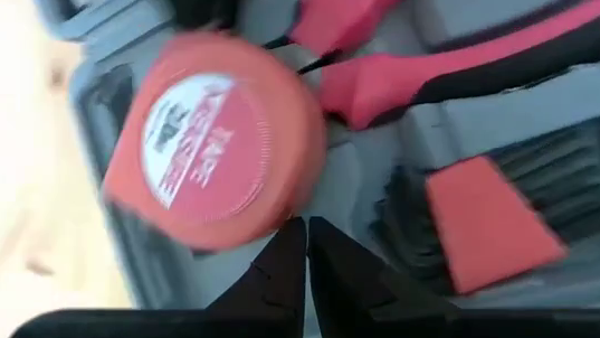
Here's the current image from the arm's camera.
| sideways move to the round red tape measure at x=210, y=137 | 2.6 cm left. |
